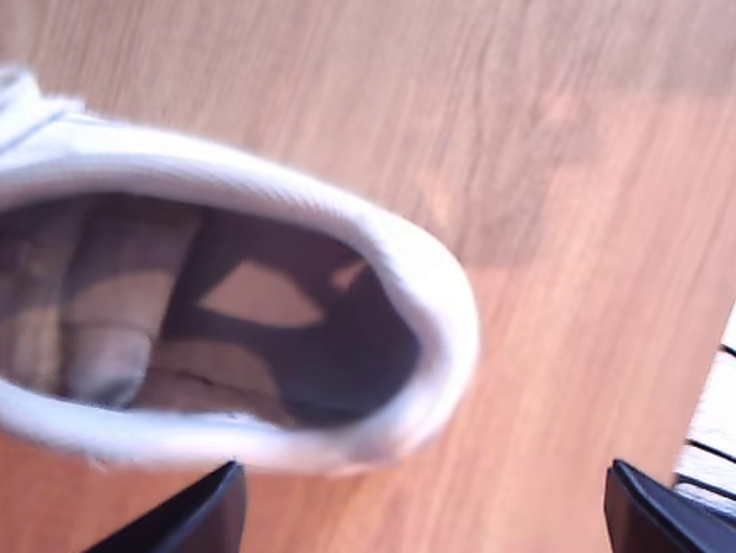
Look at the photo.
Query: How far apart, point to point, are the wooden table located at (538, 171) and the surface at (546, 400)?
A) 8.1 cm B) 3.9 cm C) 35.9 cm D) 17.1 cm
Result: A
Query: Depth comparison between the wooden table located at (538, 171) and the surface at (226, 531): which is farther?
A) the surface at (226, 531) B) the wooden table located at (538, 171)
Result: B
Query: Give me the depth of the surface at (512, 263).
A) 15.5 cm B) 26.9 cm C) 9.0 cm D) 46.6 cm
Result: B
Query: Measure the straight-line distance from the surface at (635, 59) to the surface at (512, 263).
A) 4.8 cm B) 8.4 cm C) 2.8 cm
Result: B
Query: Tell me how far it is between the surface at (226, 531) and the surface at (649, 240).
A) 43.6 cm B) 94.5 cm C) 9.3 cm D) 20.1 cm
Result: D
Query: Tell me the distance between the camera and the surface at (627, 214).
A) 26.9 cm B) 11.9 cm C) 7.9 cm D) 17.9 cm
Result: A
